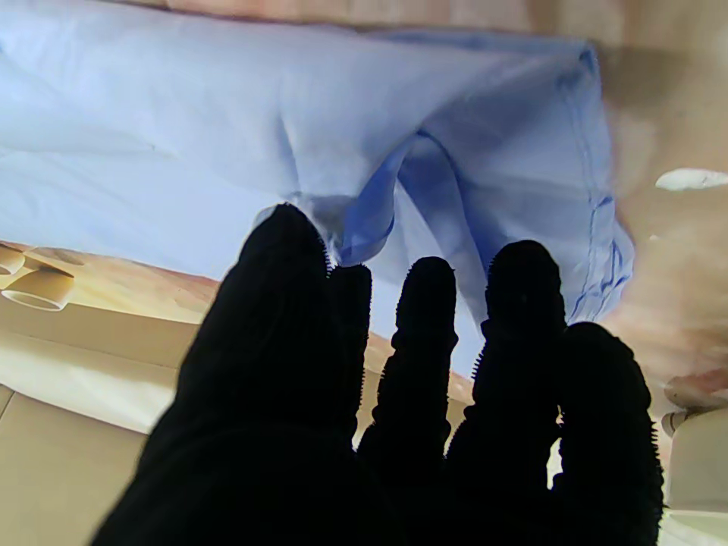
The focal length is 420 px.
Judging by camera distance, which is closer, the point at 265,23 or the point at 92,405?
the point at 265,23

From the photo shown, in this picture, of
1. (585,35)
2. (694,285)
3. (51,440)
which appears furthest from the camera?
(51,440)

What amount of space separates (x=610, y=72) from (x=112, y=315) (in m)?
0.66

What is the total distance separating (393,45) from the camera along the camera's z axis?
11.3cm

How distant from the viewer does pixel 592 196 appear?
0.13 metres

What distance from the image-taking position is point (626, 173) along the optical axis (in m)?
0.13

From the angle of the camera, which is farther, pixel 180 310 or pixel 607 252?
pixel 180 310

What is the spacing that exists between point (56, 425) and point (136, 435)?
114 millimetres

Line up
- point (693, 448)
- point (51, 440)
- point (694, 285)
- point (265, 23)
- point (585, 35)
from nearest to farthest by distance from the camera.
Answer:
point (585, 35) → point (265, 23) → point (694, 285) → point (693, 448) → point (51, 440)

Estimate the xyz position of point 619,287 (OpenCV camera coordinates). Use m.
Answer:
(0.101, 0.006, 0.164)

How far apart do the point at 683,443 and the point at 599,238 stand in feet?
0.44

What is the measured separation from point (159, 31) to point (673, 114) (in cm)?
15.3

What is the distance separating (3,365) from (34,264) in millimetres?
165

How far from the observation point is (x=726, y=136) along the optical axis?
0.350 ft

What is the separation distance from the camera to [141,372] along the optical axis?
521 millimetres

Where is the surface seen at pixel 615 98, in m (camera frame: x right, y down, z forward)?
(0.066, -0.046, 0.109)

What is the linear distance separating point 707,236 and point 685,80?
0.201 ft

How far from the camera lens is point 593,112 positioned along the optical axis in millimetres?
111

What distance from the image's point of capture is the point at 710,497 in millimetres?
168

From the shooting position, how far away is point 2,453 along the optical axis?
500 mm

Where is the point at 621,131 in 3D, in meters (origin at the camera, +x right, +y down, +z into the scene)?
(0.072, -0.039, 0.116)

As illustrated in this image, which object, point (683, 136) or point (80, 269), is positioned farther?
point (80, 269)

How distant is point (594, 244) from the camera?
144 mm
